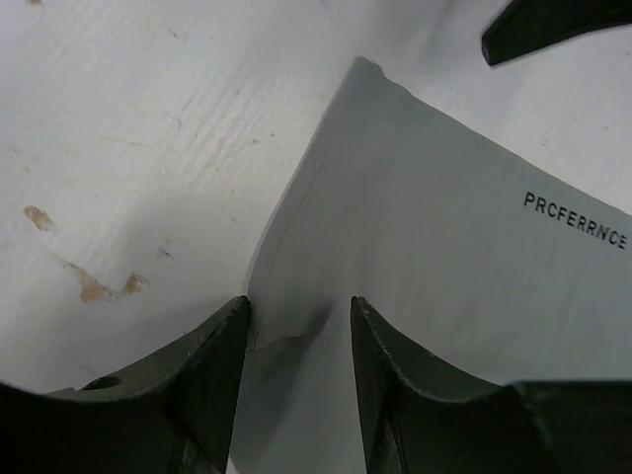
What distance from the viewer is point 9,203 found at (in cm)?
12.5

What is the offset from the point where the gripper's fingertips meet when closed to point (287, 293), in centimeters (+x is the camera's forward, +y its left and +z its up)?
(0.8, 0.6, 0.3)

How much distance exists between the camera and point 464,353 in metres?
0.188

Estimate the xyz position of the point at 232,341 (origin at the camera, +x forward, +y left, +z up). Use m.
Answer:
(0.114, 0.027, -0.030)

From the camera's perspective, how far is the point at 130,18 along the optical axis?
5.22 inches

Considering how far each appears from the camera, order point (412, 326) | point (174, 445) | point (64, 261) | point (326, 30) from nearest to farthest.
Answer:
point (174, 445)
point (64, 261)
point (326, 30)
point (412, 326)

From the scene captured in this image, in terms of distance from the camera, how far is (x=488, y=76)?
182 millimetres

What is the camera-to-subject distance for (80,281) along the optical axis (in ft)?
0.437

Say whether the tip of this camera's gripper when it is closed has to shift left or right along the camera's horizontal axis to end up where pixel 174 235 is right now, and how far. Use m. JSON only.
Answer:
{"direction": "left", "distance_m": 0.047}

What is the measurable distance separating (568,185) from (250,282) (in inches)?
6.87

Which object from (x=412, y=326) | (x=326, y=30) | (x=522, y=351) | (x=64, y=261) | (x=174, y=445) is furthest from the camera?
(x=522, y=351)

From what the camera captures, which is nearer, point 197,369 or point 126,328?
point 197,369

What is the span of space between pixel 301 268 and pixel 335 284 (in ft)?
0.054

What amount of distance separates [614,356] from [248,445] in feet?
0.707

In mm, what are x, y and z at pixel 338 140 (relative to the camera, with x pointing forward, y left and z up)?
(160, -7, 41)

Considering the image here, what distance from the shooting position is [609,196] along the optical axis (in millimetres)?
215

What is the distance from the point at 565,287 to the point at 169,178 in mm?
206

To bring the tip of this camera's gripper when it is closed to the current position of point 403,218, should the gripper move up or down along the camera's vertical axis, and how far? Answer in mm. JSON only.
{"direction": "up", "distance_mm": 34}

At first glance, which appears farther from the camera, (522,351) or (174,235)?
(522,351)

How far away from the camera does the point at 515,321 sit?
0.197 metres

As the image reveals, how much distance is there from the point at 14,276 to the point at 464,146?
187 millimetres

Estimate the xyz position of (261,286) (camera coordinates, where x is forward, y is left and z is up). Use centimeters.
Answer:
(15.3, 2.4, -1.9)

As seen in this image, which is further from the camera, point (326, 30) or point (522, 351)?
point (522, 351)

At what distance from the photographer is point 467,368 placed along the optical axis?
190mm

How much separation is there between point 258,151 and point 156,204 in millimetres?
43

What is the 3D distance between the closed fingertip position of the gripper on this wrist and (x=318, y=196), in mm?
44

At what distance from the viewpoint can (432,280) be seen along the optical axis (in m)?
0.180
